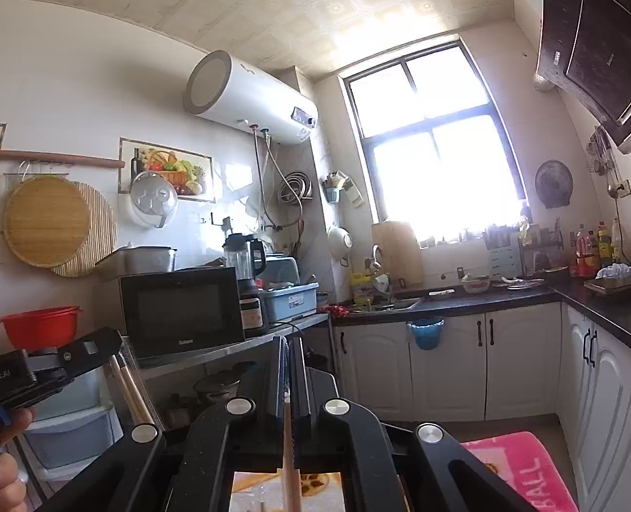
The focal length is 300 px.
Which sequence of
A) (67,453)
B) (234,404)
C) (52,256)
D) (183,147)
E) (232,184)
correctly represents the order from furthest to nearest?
(232,184), (183,147), (52,256), (67,453), (234,404)

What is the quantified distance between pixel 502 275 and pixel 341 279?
109.6cm

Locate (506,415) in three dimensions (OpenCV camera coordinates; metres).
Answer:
(1.010, 0.789, 1.155)

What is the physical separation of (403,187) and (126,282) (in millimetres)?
1937

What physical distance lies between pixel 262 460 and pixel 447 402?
162.6 cm

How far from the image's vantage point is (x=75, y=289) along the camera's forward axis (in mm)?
871

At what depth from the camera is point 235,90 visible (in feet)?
4.500

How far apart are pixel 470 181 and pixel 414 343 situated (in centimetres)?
121.7

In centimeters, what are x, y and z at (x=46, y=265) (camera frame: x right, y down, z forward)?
(-95.4, 1.7, 75.6)

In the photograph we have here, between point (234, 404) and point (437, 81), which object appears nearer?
point (234, 404)

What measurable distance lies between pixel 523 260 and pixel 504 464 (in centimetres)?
152.2

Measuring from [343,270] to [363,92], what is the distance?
5.135 feet

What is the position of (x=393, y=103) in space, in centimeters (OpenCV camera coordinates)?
(66.0, -125.1, 219.6)

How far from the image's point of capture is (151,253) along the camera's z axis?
0.861 metres

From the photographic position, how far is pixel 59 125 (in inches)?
33.91

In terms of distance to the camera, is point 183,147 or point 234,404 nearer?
point 234,404

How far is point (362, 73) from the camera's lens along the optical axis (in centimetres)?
229.1

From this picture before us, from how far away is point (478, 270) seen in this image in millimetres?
1750

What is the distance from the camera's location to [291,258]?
1.759m

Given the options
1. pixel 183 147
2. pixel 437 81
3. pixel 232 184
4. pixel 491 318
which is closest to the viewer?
pixel 491 318

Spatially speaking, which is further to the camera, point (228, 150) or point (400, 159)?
point (400, 159)

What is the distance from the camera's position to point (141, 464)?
47 millimetres

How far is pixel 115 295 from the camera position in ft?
2.559
